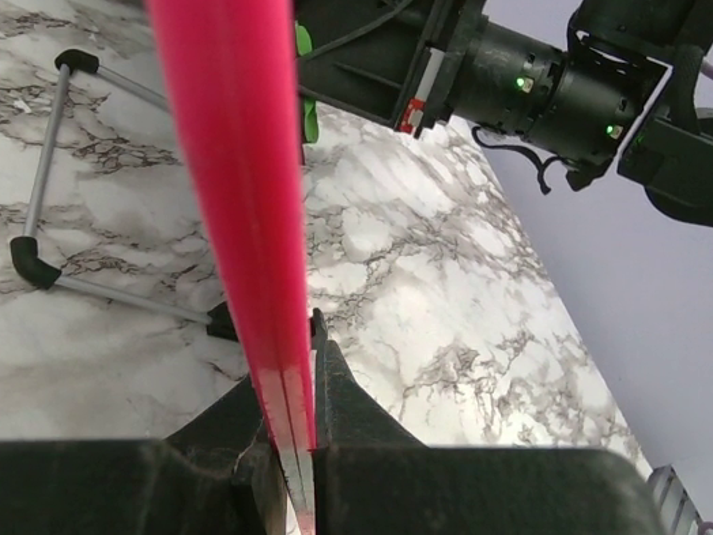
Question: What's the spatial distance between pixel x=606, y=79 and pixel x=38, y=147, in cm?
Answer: 30.6 centimetres

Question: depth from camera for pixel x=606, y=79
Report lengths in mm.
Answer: 306 millimetres

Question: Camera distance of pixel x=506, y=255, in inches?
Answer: 26.2 inches

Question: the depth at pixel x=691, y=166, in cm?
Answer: 28.6 centimetres

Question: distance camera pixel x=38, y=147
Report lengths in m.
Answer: 0.262 metres

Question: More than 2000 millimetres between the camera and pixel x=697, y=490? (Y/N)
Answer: N

